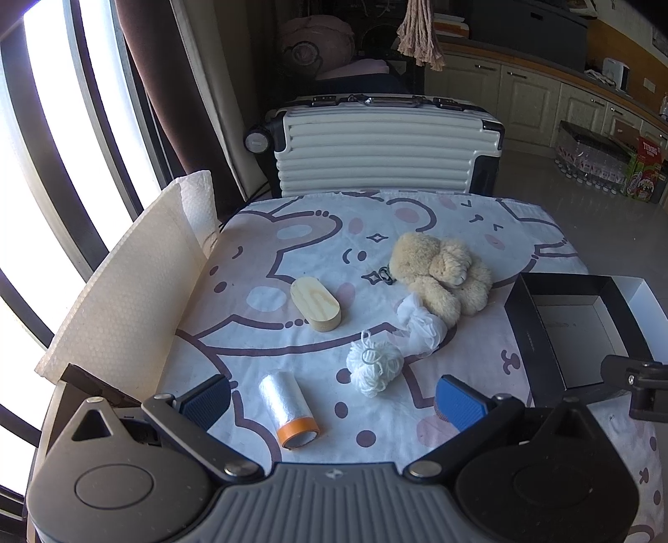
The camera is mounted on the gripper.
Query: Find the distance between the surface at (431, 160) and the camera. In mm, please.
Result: 575 millimeters
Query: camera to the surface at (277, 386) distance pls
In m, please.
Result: 0.330 meters
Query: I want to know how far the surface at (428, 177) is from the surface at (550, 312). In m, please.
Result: 0.375 meters
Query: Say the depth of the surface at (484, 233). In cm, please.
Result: 53.4 centimeters
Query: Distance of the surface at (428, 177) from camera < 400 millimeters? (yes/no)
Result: No
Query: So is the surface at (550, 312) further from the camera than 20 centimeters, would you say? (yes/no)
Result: Yes
